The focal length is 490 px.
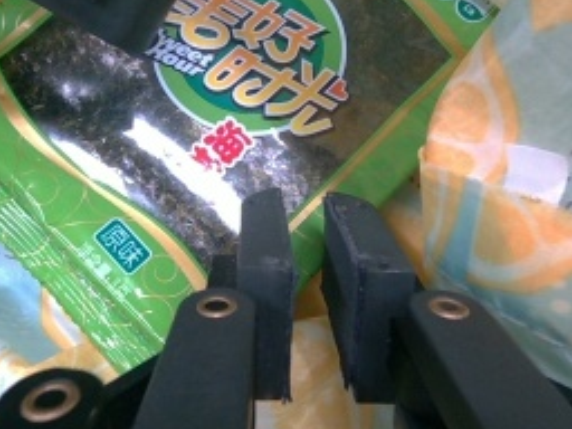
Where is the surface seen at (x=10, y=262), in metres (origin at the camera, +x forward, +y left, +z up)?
(0.130, 0.076, -0.013)

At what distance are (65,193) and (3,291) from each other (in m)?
0.034

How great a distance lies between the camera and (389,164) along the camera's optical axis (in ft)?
0.371

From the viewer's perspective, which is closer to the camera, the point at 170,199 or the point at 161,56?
the point at 170,199

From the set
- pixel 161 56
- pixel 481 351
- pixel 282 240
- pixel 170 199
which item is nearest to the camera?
pixel 481 351

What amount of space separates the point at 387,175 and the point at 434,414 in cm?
5.7

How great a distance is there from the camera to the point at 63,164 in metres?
0.124

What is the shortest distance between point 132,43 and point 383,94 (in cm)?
6.9

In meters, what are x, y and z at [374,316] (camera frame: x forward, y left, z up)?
(0.077, -0.014, -0.016)

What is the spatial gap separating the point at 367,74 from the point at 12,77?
9.8cm

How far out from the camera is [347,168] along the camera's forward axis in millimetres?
112

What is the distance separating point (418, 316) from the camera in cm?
6.9

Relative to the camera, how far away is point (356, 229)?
8.7 centimetres

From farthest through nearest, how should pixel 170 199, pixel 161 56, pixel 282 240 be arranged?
pixel 161 56 > pixel 170 199 > pixel 282 240

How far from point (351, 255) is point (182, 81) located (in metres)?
0.076

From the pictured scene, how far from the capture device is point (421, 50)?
135 millimetres

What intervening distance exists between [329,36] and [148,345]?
0.092 metres

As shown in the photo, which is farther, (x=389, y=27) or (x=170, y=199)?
(x=389, y=27)

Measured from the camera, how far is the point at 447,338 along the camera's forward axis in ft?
0.211

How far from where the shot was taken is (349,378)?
0.268ft

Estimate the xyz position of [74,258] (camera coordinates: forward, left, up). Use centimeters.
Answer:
(12.1, 5.4, -1.1)

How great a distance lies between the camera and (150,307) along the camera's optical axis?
102 millimetres

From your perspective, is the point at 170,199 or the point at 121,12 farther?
the point at 170,199
